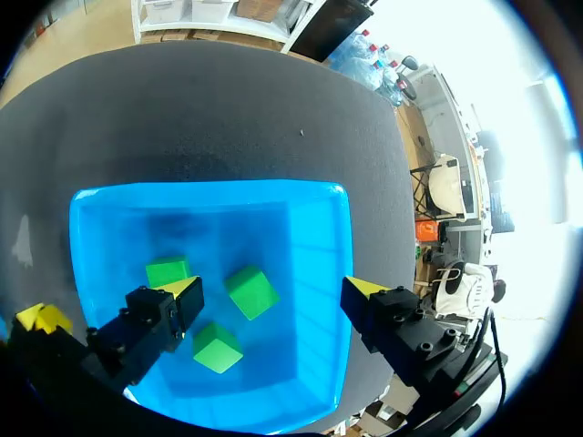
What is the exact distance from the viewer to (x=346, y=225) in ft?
0.38

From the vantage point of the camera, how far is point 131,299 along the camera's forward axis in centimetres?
5.6

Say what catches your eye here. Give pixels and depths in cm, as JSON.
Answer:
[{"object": "blue bin", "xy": [321, 256], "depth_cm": 13.4}]

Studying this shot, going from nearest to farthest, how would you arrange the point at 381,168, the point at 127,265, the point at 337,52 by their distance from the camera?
the point at 127,265 → the point at 381,168 → the point at 337,52

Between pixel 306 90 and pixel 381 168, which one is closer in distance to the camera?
pixel 306 90

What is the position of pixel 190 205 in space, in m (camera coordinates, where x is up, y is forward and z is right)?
(0.003, 0.083, -0.041)

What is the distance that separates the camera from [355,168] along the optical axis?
22.3 centimetres

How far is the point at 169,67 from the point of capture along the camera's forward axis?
142mm

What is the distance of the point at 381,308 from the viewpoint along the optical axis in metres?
0.06

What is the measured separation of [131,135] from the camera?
0.13 meters

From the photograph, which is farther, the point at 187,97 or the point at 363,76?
the point at 363,76

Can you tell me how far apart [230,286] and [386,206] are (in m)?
0.23

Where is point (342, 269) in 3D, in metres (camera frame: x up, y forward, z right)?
(-0.037, 0.115, 0.040)

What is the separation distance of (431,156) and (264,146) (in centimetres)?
275.0

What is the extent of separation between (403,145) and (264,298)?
12.91 inches

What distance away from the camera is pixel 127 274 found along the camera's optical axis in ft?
0.39

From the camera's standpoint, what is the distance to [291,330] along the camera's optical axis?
0.551 ft

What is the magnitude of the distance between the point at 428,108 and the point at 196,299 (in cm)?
309.0
